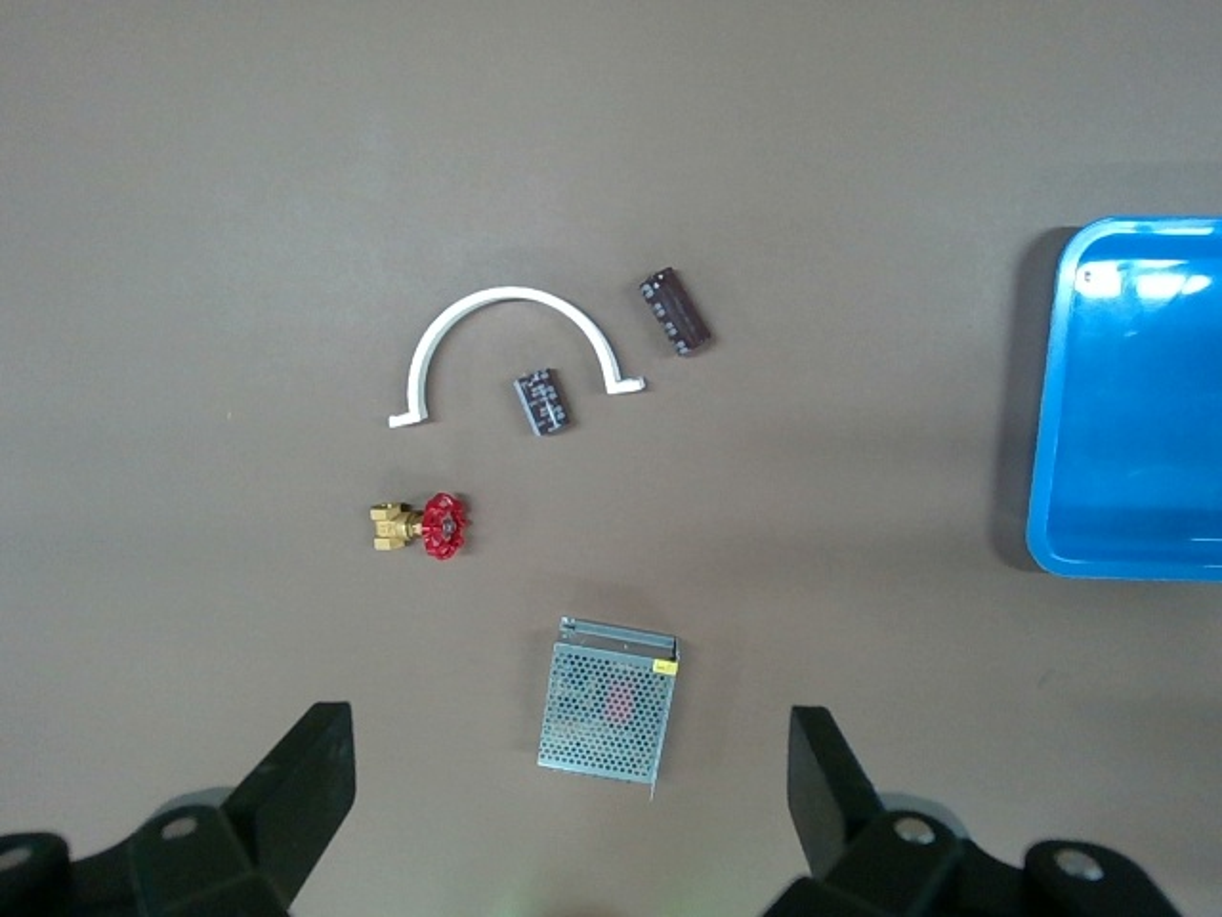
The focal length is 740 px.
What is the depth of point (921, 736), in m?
0.619
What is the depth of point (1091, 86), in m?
0.528
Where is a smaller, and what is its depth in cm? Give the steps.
Location: (663, 291)
Opposite edges: (653, 274), (697, 348)
Apparent size = √((697 − 653)² + (348 − 274)²) = 86 px
Actual size ≈ 6.3 cm
Depth = focal length × actual size / apparent size = 740 × 6.3 / 86 = 54.2 cm
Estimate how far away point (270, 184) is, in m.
0.569
